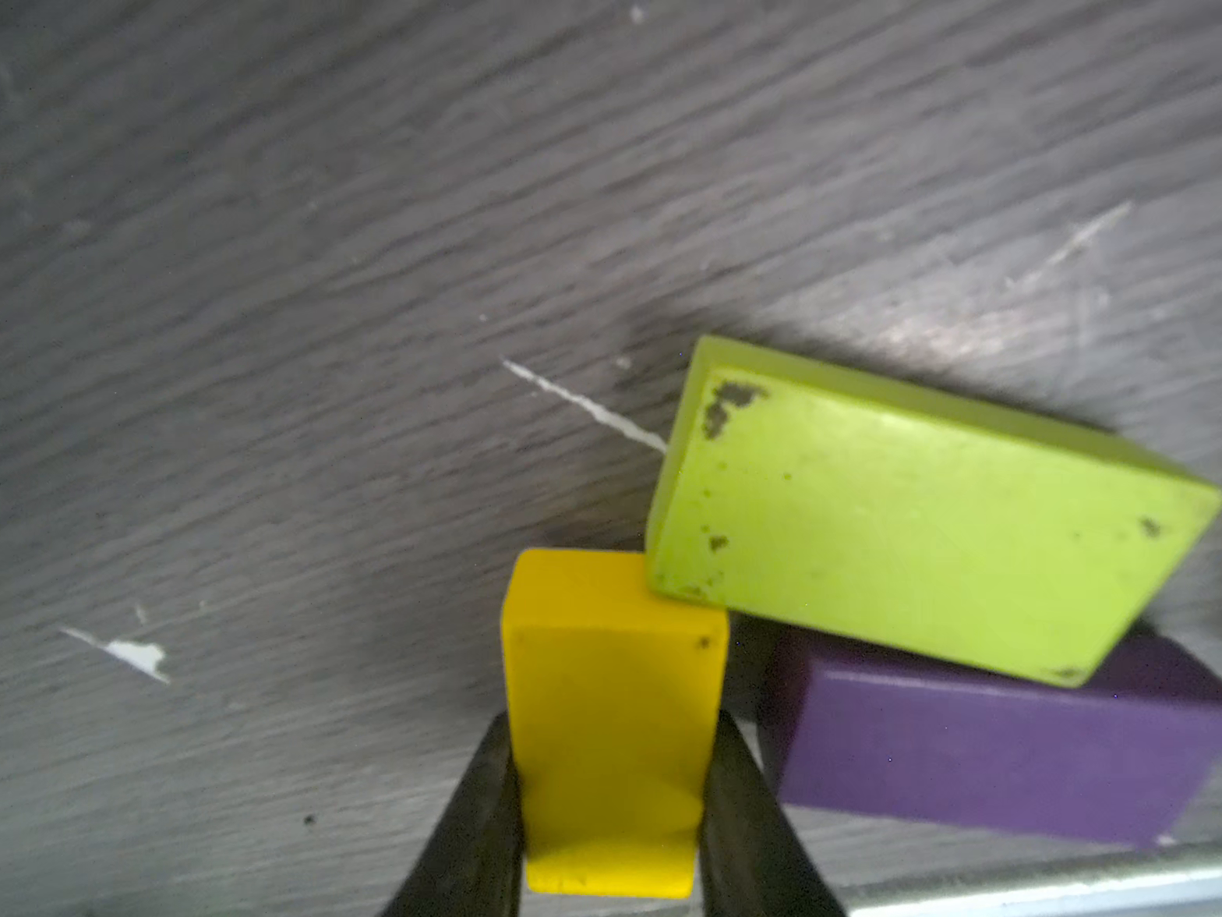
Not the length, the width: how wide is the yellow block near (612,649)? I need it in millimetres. approx. 28 mm
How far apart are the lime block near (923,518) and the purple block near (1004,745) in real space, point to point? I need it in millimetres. approx. 41 mm
